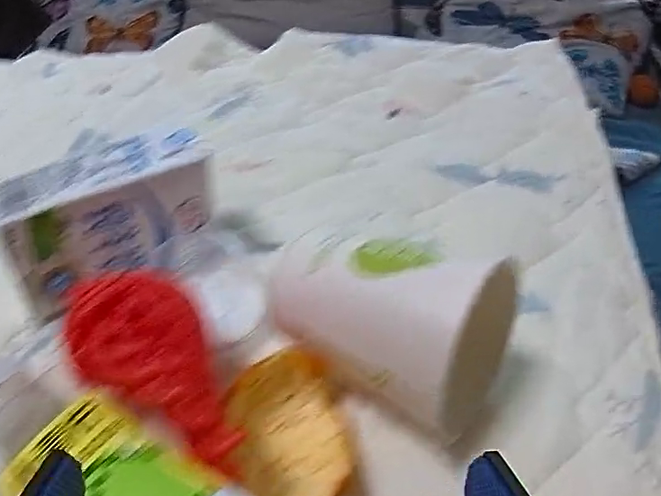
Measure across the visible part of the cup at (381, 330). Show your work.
Physical size ~ 5.6 cm
Endpoints: (363, 388), (410, 240)
Size in pixels = sqrt((410 - 363)**2 + (388 - 240)**2) = 155 px
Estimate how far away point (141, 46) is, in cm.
144.5
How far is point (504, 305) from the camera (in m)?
0.190
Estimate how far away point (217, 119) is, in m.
0.410
